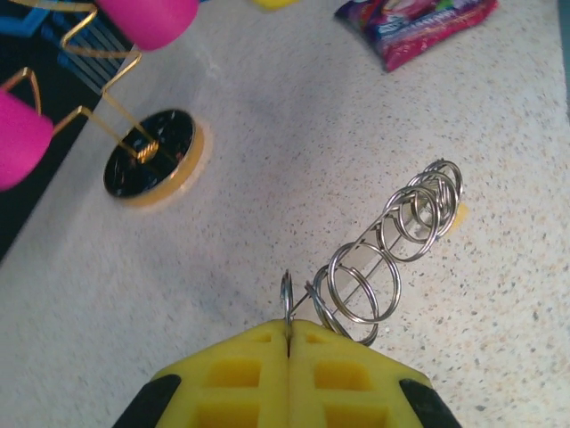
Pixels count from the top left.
How far is the point at 524,309 from where the picture was taken (metres)? Just the number.
0.241
Between the point at 263,176 and the point at 202,103, which is at greater depth?
point at 202,103
Tell me the distance between the point at 202,103 and the point at 263,176. Use metres. Just the number.
0.194
what depth is the point at 392,356 at
Use metres. Just the number.
0.260
How far from the camera would you say the point at 363,74 is (metres)? Just the number.
0.414
How far does the point at 563,223 lie from the point of view of this shot (metres)? Just the number.
0.257
Estimate how far from the lens the point at 176,196 is. Use metres. Just the number.
0.441
